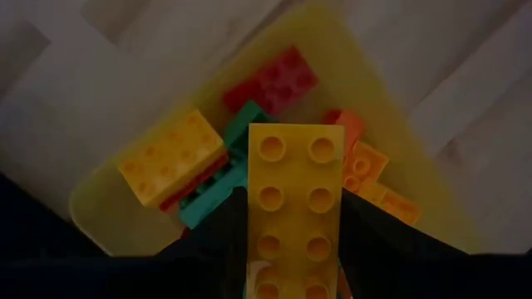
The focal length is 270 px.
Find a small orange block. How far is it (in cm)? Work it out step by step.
Pixel: (342, 117)
Opposite edges: (334, 109), (355, 141)
Span in pixels = √((355 − 334)² + (141 − 109)²) = 38 px
Physical span ≈ 2.9 cm
Depth = focal length × physical span ÷ span in pixels = 270 × 2.9 ÷ 38 = 20.6 cm
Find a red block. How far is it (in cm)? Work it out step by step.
Pixel: (165, 207)
Opposite edges: (161, 210), (227, 156)
Span in pixels = √((227 − 161)² + (210 − 156)²) = 85 px
Physical span ≈ 6.0 cm
Depth = focal length × physical span ÷ span in pixels = 270 × 6.0 ÷ 85 = 19.1 cm
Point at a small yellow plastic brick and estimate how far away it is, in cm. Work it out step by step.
Pixel: (161, 166)
Opposite edges: (131, 188), (212, 129)
Span in pixels = √((212 − 131)² + (188 − 129)²) = 100 px
Physical span ≈ 6.4 cm
Depth = focal length × physical span ÷ span in pixels = 270 × 6.4 ÷ 100 = 17.3 cm
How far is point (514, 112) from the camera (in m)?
0.241
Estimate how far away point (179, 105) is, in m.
0.209
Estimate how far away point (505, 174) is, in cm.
25.3
